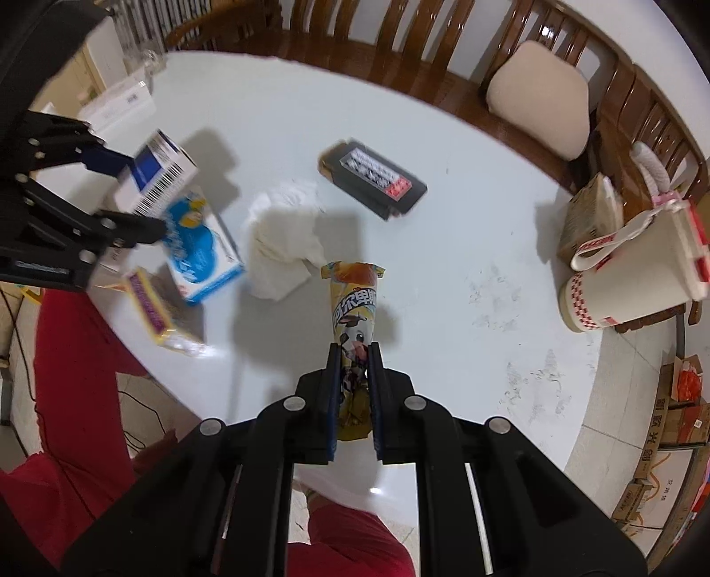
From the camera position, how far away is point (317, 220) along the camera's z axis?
253 millimetres

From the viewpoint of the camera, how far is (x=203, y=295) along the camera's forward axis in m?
0.211

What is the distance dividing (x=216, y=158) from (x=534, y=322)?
0.401m

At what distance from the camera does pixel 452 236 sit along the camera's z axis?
262mm

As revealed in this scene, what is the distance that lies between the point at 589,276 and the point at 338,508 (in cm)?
32.1

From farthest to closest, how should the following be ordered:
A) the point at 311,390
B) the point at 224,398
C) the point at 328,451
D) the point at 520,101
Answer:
1. the point at 520,101
2. the point at 224,398
3. the point at 311,390
4. the point at 328,451

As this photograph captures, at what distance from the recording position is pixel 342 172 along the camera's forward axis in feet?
0.804

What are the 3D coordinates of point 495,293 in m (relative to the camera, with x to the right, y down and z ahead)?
(0.138, 0.008, 0.245)

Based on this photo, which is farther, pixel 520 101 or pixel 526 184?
pixel 520 101

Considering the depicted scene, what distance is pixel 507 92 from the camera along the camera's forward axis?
63.1 cm

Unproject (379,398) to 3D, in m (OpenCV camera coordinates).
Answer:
(0.008, 0.036, 0.081)

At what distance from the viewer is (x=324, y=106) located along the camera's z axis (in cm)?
31.6

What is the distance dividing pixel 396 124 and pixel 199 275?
297mm

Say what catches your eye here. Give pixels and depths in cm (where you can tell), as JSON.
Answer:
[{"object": "cardboard box", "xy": [585, 218], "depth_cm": 23.0}, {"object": "red seat", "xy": [80, 399]}, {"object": "yellow cone-shaped ice cream wrapper", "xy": [355, 306], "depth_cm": 13.0}, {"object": "beige cushion", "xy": [537, 97], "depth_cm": 59.9}]

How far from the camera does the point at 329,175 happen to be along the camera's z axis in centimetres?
26.1

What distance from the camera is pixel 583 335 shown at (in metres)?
0.239

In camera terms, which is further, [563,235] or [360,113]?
[360,113]

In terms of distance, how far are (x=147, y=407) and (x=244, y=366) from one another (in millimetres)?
662
